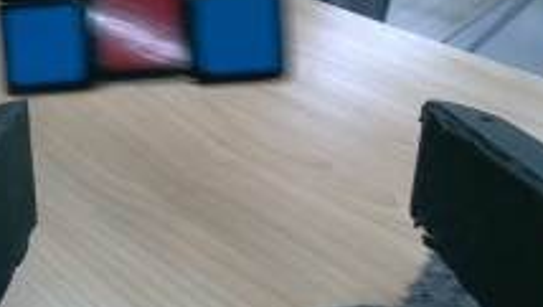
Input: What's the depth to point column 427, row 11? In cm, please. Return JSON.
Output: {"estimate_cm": 253.6}
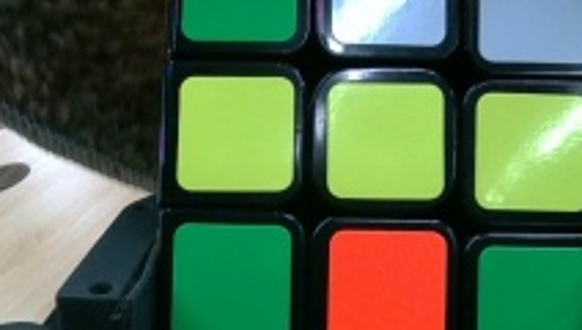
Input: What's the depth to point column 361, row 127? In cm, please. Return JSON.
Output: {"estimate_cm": 8.4}
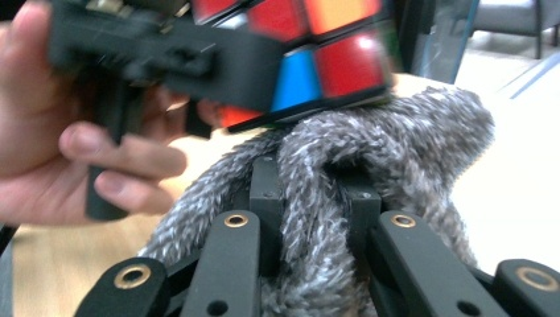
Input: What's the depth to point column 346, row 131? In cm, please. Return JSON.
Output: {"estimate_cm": 7.7}
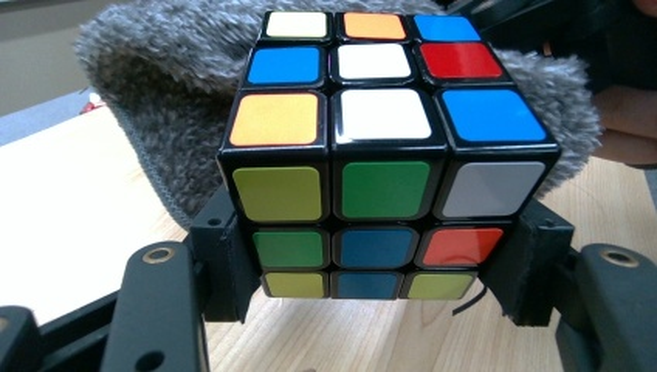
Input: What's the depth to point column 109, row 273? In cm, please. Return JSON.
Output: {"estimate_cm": 22.5}
